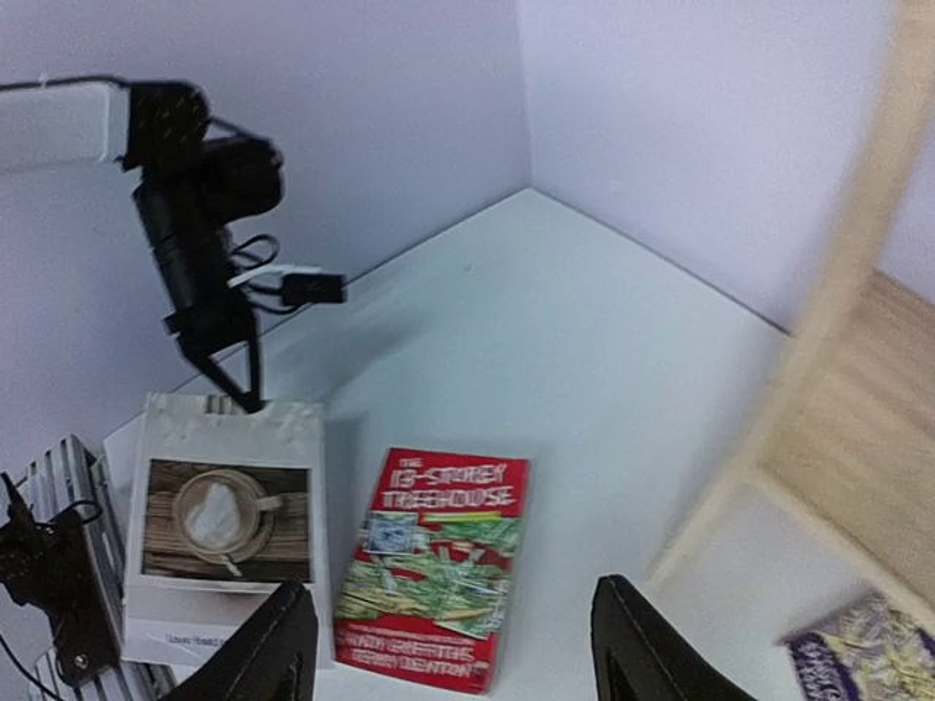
To set a sponge in the same half of the image as the white book @ [228, 481], should the robot put it in the left or right half?
left
If the gripper were directly over the white book @ [228, 481] but should be over the red illustrated paperback @ [430, 576], which way should it shift to correct the error, left or right?
right
